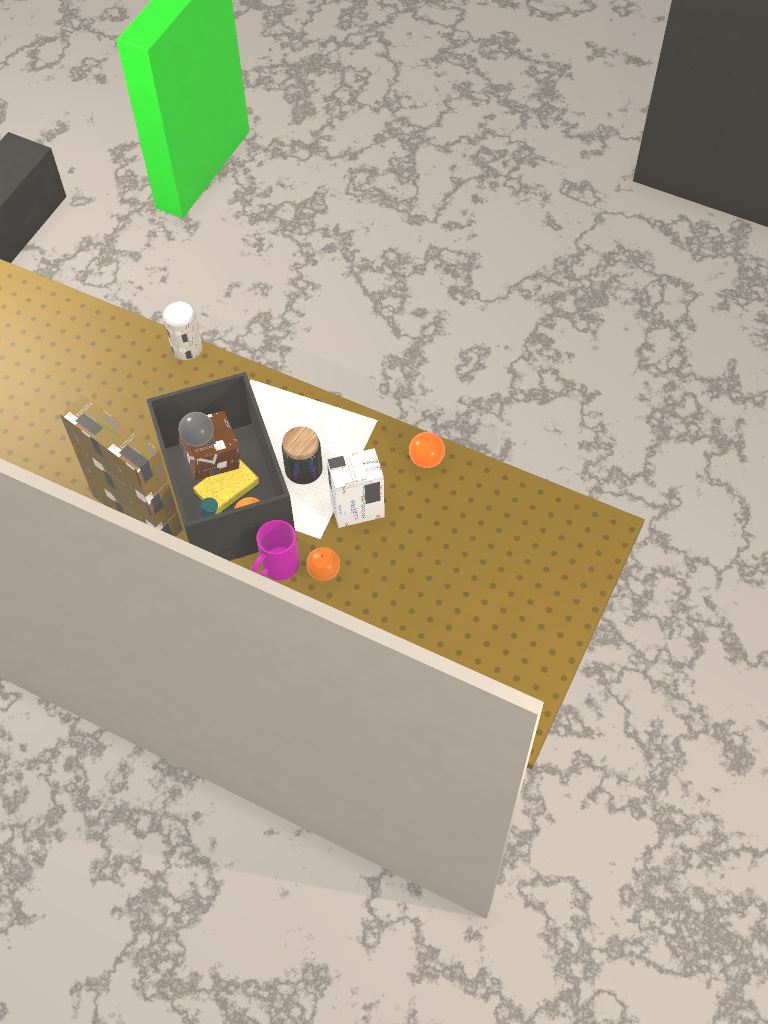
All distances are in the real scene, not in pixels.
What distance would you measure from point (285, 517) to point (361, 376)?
43.78 inches

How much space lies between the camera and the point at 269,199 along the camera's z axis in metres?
3.773

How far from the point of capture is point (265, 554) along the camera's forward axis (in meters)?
2.372

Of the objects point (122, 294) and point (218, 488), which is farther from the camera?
point (122, 294)

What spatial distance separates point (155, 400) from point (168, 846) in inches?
39.93

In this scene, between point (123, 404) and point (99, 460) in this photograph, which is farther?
point (123, 404)

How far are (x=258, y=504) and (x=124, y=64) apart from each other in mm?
1556

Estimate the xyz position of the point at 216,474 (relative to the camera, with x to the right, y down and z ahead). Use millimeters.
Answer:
(-332, -74, 2526)

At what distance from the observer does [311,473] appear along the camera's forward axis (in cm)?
252.4

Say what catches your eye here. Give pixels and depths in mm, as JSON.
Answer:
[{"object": "box", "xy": [121, 466], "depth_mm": 2281}, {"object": "cylinder", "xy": [208, 507], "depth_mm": 2465}]

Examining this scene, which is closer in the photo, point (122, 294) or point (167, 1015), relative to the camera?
point (167, 1015)

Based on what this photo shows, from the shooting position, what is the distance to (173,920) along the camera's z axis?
107.34 inches

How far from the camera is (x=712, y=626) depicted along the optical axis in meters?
3.059

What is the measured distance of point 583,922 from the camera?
2715 mm

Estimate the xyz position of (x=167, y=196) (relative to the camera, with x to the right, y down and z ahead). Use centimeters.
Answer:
(-62.5, -91.1, 367.9)

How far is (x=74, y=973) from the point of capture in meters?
2.674

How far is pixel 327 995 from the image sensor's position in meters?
2.646

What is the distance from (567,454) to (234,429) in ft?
3.423
